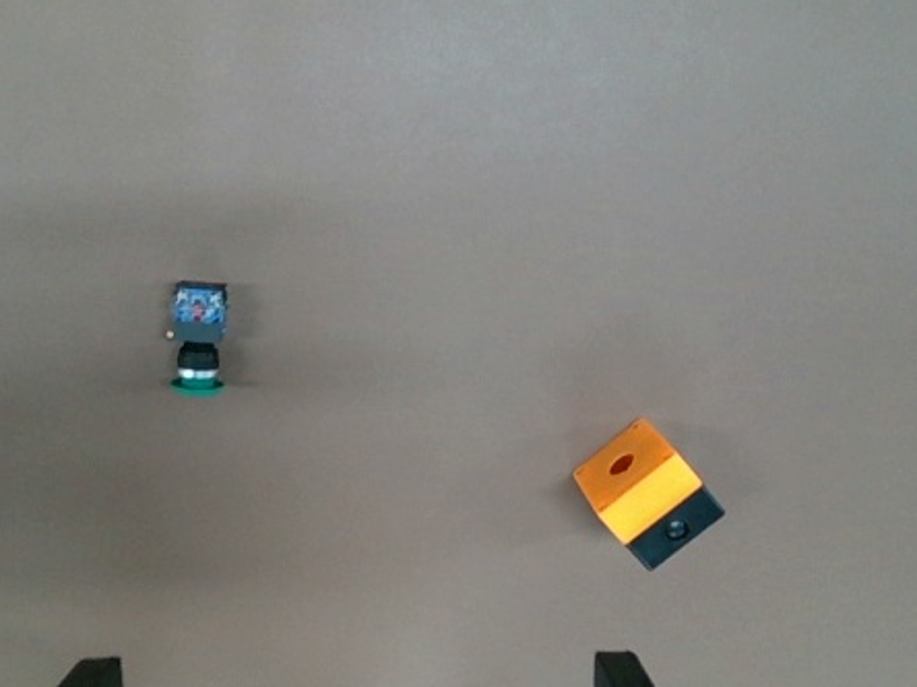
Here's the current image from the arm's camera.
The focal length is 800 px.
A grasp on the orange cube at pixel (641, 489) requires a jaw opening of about 0.075 m.
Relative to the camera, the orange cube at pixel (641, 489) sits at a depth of 0.568 m.
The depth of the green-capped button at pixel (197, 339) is 0.560 m.
